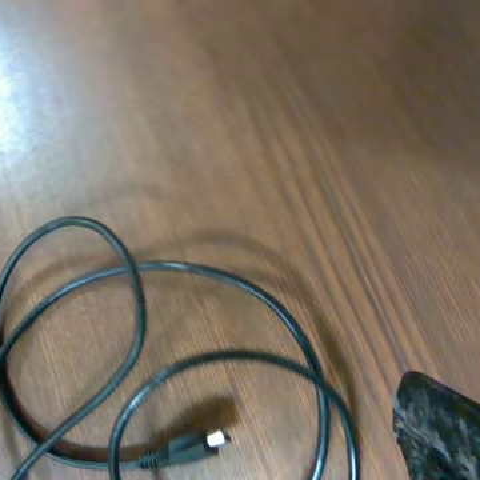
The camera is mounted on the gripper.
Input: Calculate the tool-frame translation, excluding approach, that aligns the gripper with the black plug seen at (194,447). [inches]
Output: 0.1 inches right / 5.2 inches down.
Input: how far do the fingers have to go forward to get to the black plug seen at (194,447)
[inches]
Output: 3.8 inches forward.
